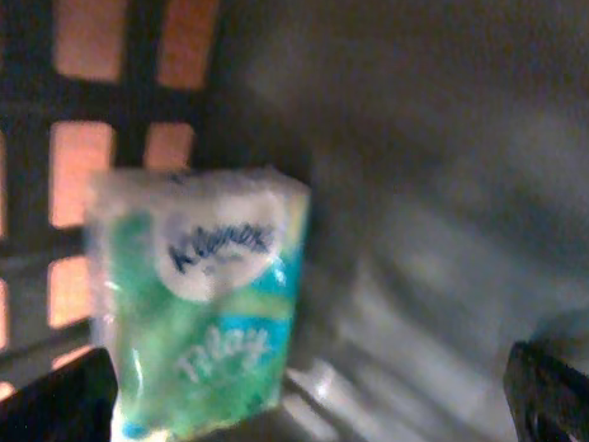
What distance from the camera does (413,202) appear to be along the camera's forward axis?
0.109 meters

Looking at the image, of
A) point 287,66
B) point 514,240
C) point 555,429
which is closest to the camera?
point 555,429

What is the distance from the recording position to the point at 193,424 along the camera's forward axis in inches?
4.78

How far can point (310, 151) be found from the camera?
0.402ft

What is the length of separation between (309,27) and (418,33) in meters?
0.031

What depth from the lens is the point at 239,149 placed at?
13.3 centimetres

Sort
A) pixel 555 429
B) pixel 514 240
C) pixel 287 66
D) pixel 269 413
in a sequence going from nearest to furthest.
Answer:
pixel 555 429, pixel 514 240, pixel 287 66, pixel 269 413

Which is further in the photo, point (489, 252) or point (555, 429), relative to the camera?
point (489, 252)

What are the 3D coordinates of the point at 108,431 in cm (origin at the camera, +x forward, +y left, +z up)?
(9.4, 4.2, -4.7)

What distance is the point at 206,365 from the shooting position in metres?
0.117

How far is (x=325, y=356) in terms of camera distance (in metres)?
0.136

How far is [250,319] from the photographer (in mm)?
121

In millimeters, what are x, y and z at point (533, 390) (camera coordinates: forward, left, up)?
(80, -48, -34)

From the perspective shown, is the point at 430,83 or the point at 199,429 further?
the point at 199,429

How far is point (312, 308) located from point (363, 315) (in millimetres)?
18

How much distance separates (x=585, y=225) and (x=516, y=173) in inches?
0.73

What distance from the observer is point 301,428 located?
0.150m

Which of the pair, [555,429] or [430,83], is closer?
[555,429]

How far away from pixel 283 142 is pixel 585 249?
0.084 metres

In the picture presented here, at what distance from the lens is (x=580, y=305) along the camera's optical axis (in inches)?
3.57

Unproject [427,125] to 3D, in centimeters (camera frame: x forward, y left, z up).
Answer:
(10.3, -3.4, 2.4)

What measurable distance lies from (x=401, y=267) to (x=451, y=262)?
0.014 metres

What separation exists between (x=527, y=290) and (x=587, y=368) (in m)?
0.022
